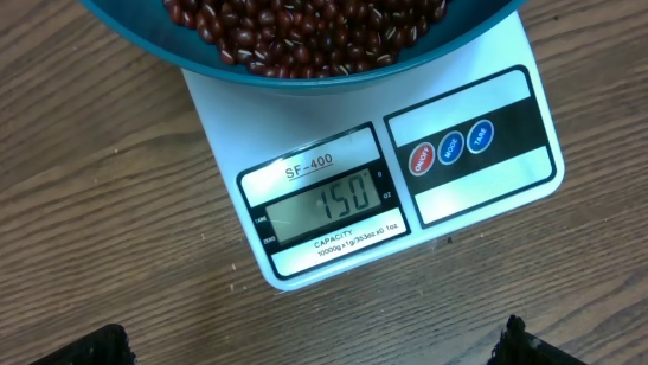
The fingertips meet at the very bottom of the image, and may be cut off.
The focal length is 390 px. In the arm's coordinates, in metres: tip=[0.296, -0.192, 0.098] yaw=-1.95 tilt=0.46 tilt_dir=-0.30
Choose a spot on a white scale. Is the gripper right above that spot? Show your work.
White scale: at (367, 168)
Spot straight below the gripper: (325, 282)
Offset right in the image ≈ 0.019 m
Offset up in the image ≈ 0.054 m
Image right, in the arm's axes = (cos(yaw), sin(yaw)) = (cos(-1.95), sin(-1.95)) = (-0.370, -0.929)
Image up, in the arm's axes = (-sin(yaw), cos(yaw)) = (0.929, -0.370)
Move = offset right * image right + offset up * image up = 0.019 * (-0.370, -0.929) + 0.054 * (0.929, -0.370) = (0.043, -0.038) m
New position = tip + move = (0.296, -0.192) + (0.043, -0.038) = (0.339, -0.230) m
Length of the move = sqrt(0.043^2 + (-0.038)^2) = 0.057 m
Lined up (within 0.02 m)? 0.057 >= 0.02, so no
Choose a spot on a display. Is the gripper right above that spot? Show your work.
Display: at (346, 197)
Spot straight below the gripper: (325, 282)
Offset right in the image ≈ 0.010 m
Offset up in the image ≈ 0.040 m
Image right, in the arm's axes = (cos(yaw), sin(yaw)) = (cos(-1.95), sin(-1.95)) = (-0.370, -0.929)
Image up, in the arm's axes = (-sin(yaw), cos(yaw)) = (0.929, -0.370)
Move = offset right * image right + offset up * image up = 0.010 * (-0.370, -0.929) + 0.040 * (0.929, -0.370) = (0.033, -0.024) m
New position = tip + move = (0.296, -0.192) + (0.033, -0.024) = (0.329, -0.216) m
Length of the move = sqrt(0.033^2 + (-0.024)^2) = 0.041 m
Lined up (within 0.02 m)? 0.041 >= 0.02, so no
